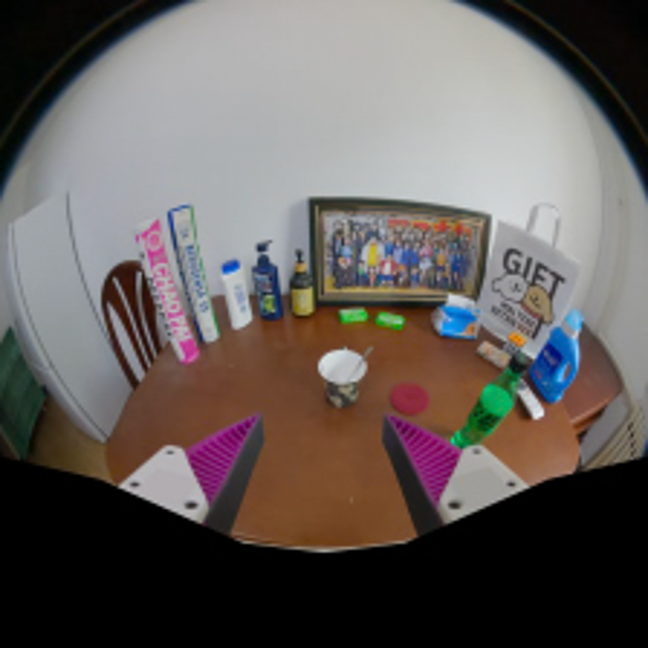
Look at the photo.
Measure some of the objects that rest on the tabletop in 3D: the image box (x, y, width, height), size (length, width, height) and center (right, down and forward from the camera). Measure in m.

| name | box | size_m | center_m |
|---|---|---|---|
| green glass bottle | [451, 353, 78, 95] | [0.062, 0.029, 0.242] | [0.262, 0.155, 0.333] |
| paper cup | [318, 350, 49, 58] | [0.093, 0.091, 0.092] | [0.036, 0.120, 0.519] |

